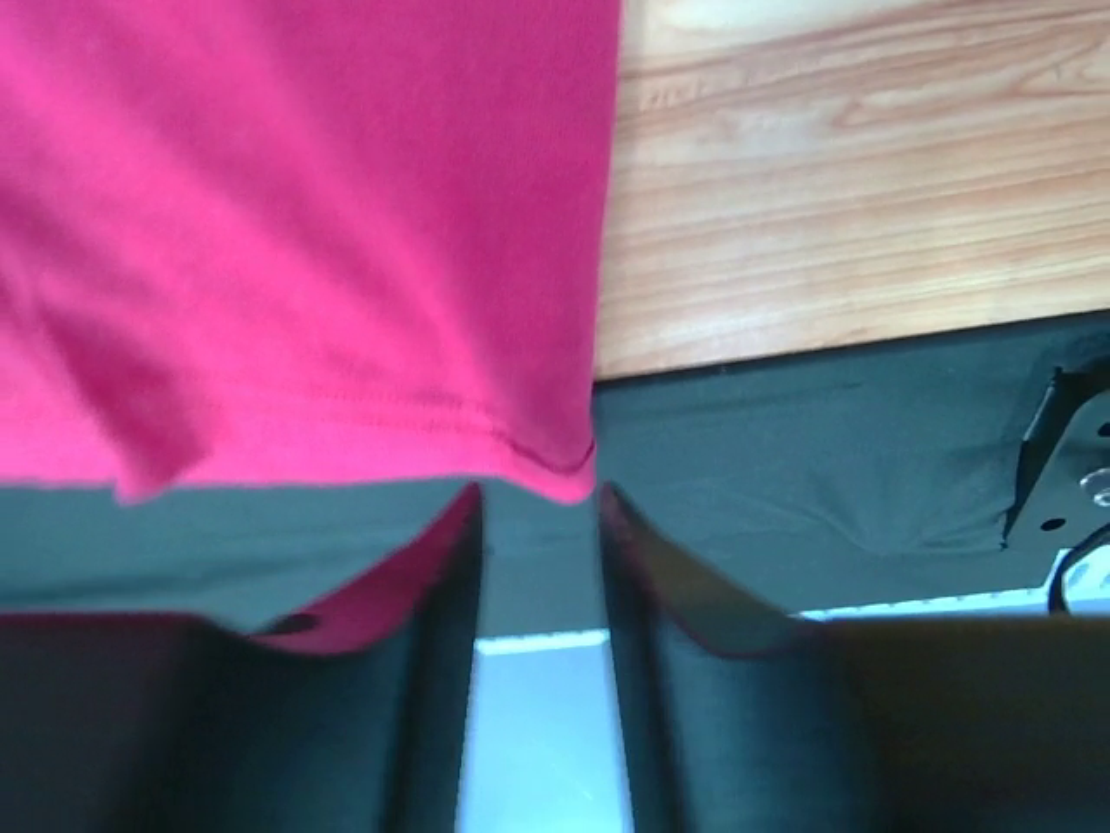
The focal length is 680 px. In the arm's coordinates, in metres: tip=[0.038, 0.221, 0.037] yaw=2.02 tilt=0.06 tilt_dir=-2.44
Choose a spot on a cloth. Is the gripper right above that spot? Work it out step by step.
Cloth: at (302, 226)
Where the gripper would land: (543, 467)
Offset right in the picture ≈ -0.045 m
Offset up in the picture ≈ 0.056 m
Picture right, in the arm's axes = (cos(yaw), sin(yaw)) = (cos(2.02), sin(2.02)) = (-0.434, 0.901)
Picture up, in the arm's axes = (-sin(yaw), cos(yaw)) = (-0.901, -0.434)
Move = offset right × picture right + offset up × picture up = -0.045 × (-0.434, 0.901) + 0.056 × (-0.901, -0.434) = (-0.031, -0.065) m
New position = tip + move = (0.038, 0.221) + (-0.031, -0.065) = (0.007, 0.156) m
Length of the move = √((-0.031)² + (-0.065)²) = 0.072 m
Lined up (within 0.02 m)? 0.072 ≥ 0.02, so no
